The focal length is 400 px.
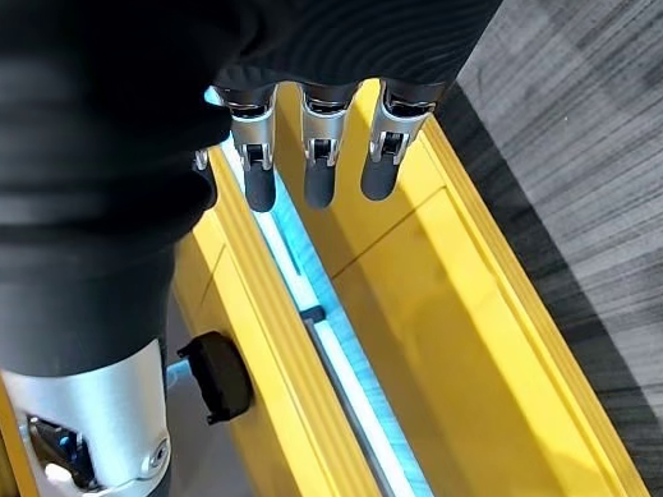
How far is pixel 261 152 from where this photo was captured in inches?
6.49

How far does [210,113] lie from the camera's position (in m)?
0.06

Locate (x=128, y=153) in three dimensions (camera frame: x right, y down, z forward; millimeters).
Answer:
(-26, -12, 50)

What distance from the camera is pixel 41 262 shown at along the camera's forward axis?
5.1cm

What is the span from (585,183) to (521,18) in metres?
0.28

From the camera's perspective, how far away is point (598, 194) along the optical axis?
2.125ft

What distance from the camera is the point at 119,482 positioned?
0.251ft

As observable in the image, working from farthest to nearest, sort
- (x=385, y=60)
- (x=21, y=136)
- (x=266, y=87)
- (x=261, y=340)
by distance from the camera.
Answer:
(x=261, y=340) → (x=266, y=87) → (x=385, y=60) → (x=21, y=136)

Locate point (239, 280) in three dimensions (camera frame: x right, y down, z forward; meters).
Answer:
(-0.094, 0.033, 0.405)

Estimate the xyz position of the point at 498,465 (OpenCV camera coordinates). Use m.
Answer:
(0.270, 0.352, 0.659)

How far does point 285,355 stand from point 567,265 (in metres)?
0.54

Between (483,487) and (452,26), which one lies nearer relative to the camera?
(452,26)

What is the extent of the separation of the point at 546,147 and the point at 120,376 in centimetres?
75.5

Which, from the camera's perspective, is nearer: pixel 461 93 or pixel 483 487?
pixel 483 487

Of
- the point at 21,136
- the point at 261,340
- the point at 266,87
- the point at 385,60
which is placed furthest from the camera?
the point at 261,340

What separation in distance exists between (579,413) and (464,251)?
0.26 meters

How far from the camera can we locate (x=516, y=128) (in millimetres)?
725

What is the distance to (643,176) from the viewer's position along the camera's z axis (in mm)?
598

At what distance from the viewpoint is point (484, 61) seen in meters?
0.75

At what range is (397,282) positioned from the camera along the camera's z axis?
75.4 centimetres

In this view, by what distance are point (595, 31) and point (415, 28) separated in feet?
2.22

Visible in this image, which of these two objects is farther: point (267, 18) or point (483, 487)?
point (483, 487)

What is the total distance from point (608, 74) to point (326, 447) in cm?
62.2
